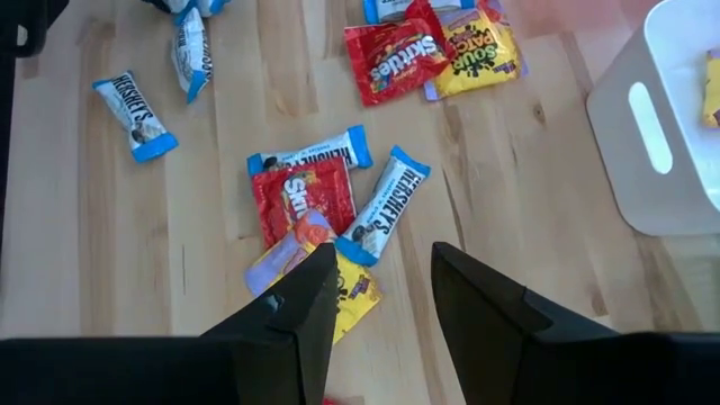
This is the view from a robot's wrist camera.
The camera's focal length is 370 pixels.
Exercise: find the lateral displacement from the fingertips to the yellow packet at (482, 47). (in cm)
right by 8.6
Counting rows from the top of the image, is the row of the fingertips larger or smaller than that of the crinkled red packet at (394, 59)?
larger
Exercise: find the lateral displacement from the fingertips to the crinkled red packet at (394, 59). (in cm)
right by 1.8
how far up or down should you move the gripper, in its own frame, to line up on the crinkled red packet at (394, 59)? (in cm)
up by 5.9
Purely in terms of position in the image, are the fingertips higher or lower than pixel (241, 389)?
higher
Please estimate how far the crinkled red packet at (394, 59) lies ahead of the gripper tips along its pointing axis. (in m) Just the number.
0.214
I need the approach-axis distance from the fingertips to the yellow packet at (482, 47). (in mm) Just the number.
211
